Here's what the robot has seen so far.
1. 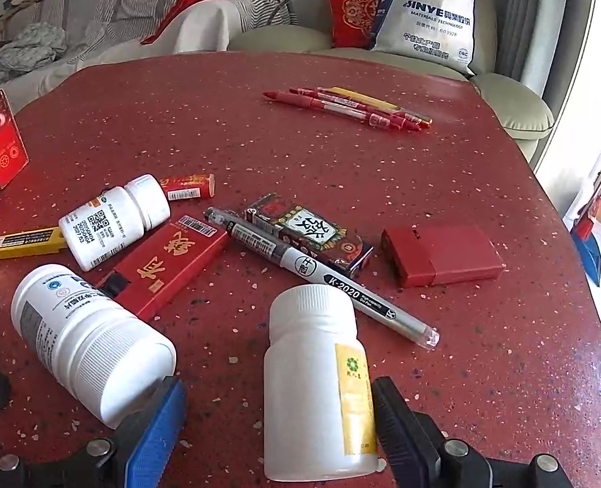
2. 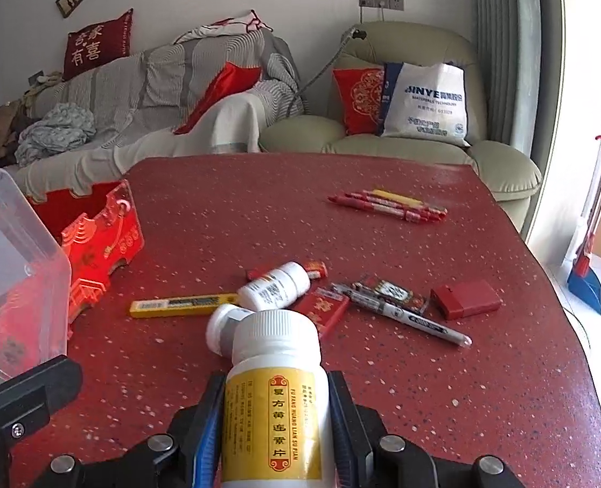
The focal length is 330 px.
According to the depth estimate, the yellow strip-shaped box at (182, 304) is 27.9 cm from the camera.
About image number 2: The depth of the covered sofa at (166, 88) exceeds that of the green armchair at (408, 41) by 34.0 cm.
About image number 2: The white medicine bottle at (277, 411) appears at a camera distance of 8.3 cm.
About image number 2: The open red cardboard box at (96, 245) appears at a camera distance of 29.5 cm.
